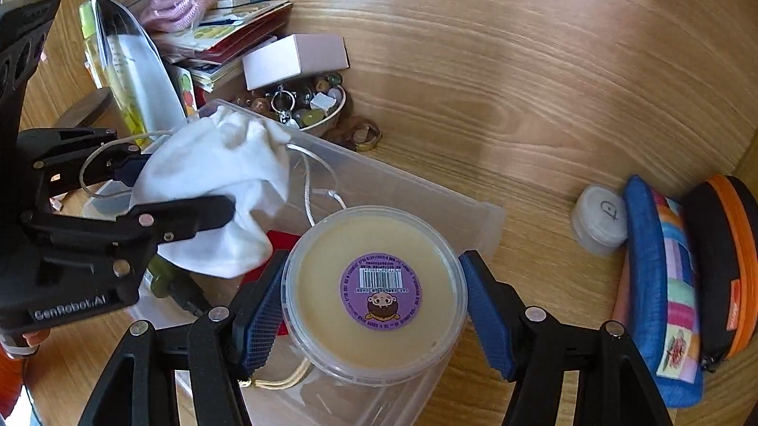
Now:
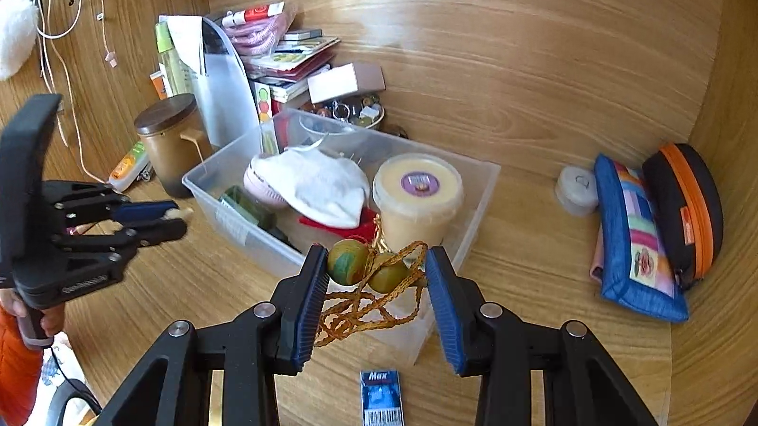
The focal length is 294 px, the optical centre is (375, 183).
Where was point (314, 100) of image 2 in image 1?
[251, 86]
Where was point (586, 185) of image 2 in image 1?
[614, 215]
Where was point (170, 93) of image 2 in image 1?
[98, 85]
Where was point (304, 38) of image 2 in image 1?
[242, 4]
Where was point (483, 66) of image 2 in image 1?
[486, 40]
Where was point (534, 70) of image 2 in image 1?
[561, 52]
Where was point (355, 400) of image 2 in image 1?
out of view
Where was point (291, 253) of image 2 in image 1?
hidden
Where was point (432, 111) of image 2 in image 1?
[412, 99]
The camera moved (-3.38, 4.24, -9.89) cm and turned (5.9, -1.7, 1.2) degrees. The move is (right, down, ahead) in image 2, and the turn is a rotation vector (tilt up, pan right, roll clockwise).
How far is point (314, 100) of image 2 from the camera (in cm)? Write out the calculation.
Match in image 1: (251, 86)
Lens distortion: too large to triangulate
Depth ≈ 35.6 cm
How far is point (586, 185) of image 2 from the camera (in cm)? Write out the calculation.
Match in image 1: (614, 215)
Lens distortion: too large to triangulate
Depth ≈ 28.9 cm
